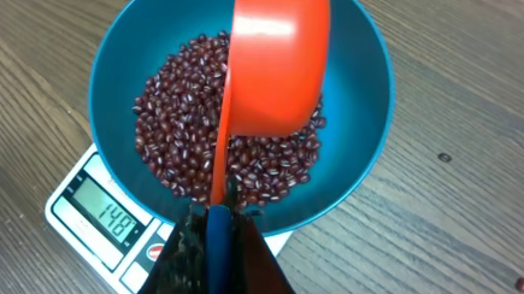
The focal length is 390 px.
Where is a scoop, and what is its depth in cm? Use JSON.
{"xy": [281, 27], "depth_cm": 12.4}
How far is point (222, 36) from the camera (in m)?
0.288
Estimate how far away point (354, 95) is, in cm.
24.3
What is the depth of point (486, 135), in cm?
29.5
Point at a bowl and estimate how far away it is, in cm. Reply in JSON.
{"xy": [181, 7], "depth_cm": 26.8}
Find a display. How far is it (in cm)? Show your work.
Pixel: (117, 221)
Edge pixels: (80, 186), (128, 232)
Apparent span = √((128 − 80)² + (232 − 186)²) = 66 px
True span ≈ 5.0 cm
Distance = focal length × true span / apparent span = 390 × 5.0 / 66 = 29.5 cm
